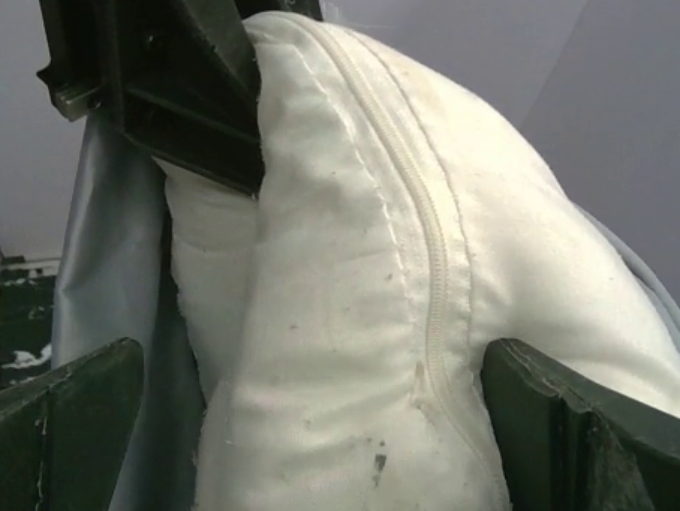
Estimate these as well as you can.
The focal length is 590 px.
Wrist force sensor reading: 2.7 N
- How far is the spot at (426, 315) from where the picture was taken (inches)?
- Looks like 5.3 in.
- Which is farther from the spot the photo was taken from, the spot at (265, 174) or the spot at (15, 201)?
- Farther: the spot at (15, 201)
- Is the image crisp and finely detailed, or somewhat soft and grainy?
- The image is somewhat soft and grainy.
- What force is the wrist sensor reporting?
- The wrist sensor is reporting a force of 2.7 N.
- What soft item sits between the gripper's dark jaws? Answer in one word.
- Pillow
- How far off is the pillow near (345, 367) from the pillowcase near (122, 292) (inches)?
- Best guess: 4.8 in.
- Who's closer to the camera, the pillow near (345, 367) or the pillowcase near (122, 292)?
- The pillow is closest.
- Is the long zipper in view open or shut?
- The zipper is shut.
